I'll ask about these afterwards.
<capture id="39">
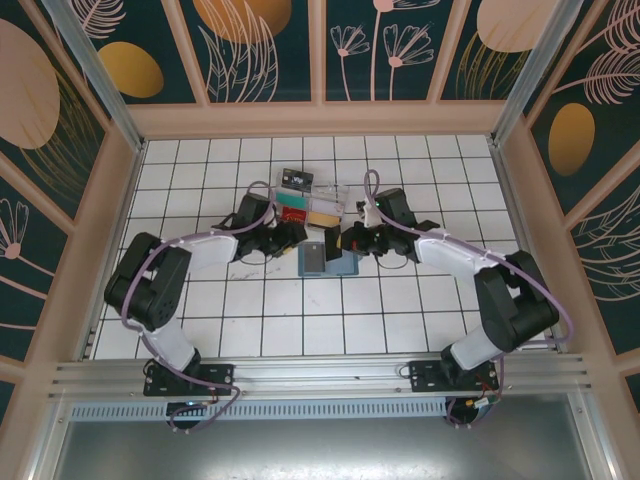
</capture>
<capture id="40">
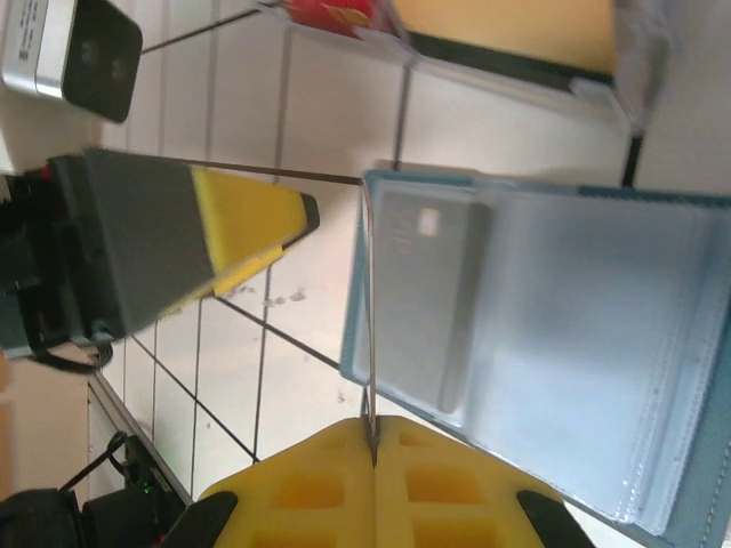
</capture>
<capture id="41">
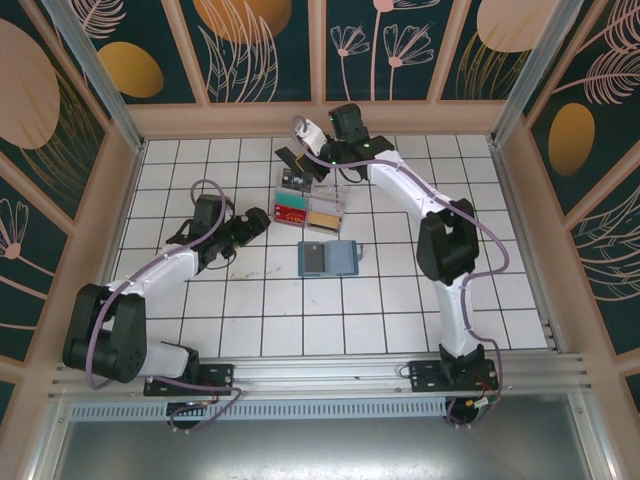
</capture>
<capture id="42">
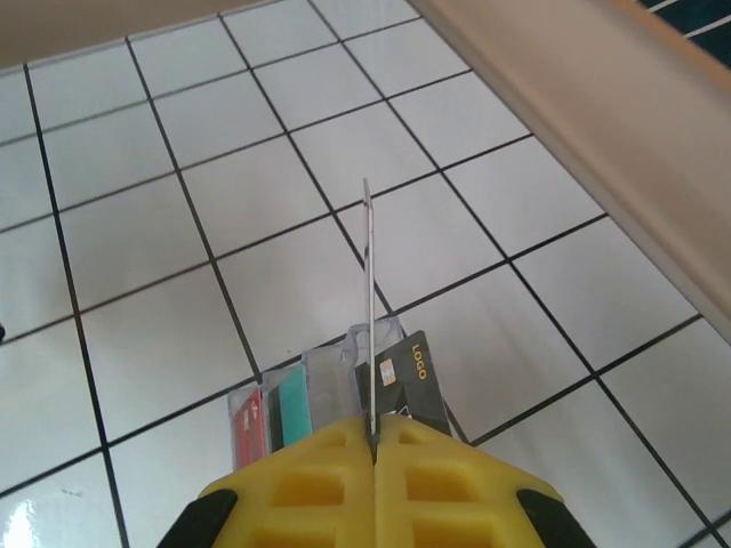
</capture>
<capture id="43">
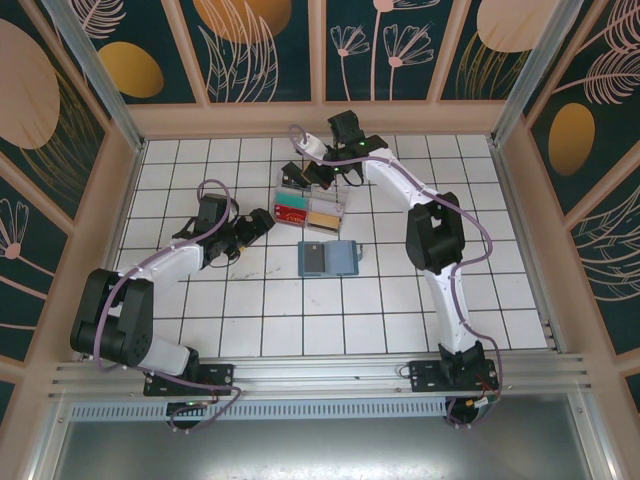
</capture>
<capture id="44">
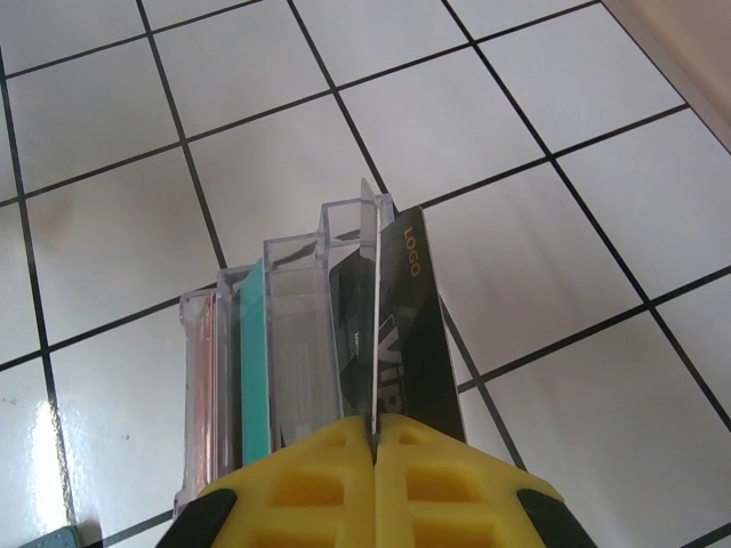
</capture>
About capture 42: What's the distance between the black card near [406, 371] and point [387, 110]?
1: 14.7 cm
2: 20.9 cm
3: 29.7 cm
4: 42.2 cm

3

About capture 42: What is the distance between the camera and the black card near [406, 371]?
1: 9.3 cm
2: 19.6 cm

2

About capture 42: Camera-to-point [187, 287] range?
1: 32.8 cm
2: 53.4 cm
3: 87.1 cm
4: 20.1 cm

1

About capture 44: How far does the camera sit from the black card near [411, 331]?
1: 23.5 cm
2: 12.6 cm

2

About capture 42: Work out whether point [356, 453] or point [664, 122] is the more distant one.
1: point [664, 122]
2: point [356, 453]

1

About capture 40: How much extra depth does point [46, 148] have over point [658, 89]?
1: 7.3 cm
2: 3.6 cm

2

